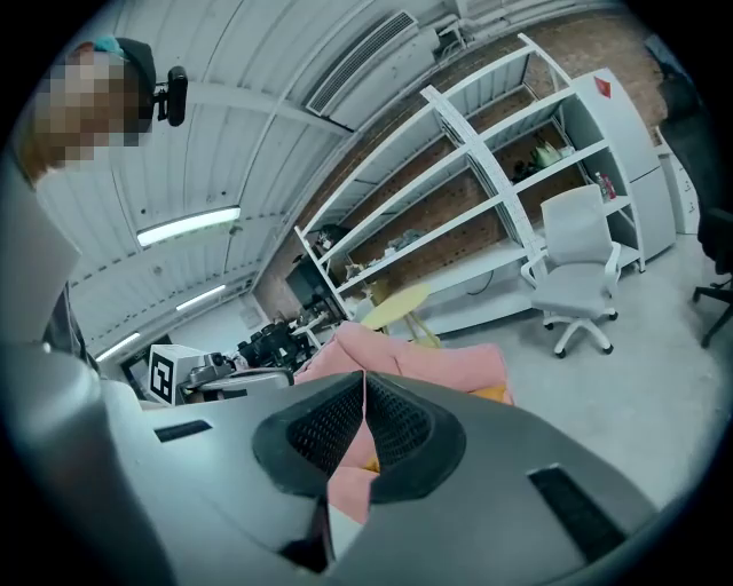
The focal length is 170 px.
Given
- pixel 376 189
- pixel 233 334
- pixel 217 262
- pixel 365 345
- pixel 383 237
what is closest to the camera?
pixel 365 345

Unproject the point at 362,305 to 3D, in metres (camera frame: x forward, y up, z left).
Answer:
(1.865, -0.167, 0.033)

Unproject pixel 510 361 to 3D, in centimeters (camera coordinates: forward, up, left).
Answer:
(96.1, -50.5, -101.9)

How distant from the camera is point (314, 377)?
24.78 inches

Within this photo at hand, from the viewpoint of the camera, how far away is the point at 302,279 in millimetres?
2764

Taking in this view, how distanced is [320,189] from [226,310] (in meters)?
4.644

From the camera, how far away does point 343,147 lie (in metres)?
1.794

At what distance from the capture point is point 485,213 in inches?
58.35

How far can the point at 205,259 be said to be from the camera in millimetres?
2599

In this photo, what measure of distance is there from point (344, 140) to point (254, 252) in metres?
3.291

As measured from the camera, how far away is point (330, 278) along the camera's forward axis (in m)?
2.195

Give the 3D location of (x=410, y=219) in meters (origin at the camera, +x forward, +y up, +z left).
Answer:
(1.926, 0.831, -0.530)

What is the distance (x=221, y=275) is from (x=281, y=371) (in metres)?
4.807

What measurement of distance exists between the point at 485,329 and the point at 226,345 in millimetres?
5877

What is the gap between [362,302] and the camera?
1.872 metres

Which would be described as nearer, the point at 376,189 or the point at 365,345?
the point at 365,345

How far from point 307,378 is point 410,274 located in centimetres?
186.3

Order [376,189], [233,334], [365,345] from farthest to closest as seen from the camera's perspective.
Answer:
[233,334] > [376,189] > [365,345]

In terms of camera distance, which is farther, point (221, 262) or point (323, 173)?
point (221, 262)

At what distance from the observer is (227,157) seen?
1.271 meters

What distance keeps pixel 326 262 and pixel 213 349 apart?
4.520m

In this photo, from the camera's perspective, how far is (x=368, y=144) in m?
1.781

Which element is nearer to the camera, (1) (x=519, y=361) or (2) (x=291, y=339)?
(1) (x=519, y=361)
